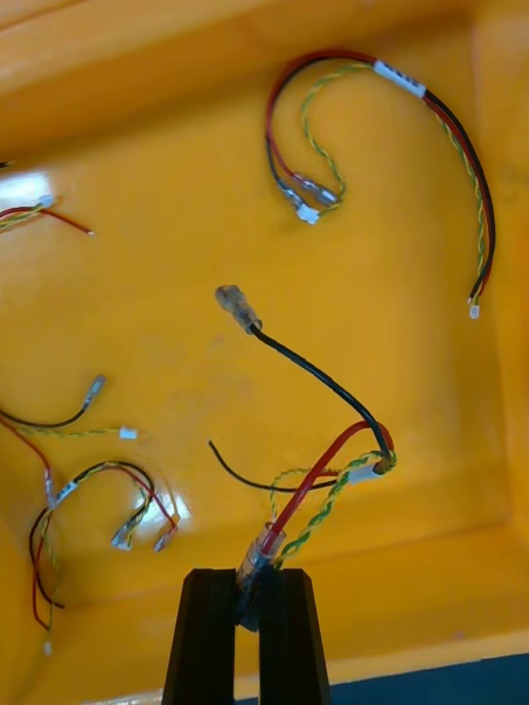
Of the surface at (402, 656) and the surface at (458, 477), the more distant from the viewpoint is the surface at (458, 477).
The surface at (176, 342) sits 23.4 cm from the camera.
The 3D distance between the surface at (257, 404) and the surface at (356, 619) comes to 13.1 cm.
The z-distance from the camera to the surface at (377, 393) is 24.8 cm.
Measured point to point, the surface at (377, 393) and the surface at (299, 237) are 9.3 cm apart.
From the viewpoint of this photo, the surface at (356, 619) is 25.1 cm away.
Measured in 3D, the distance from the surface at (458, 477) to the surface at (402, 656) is 9.9 cm.
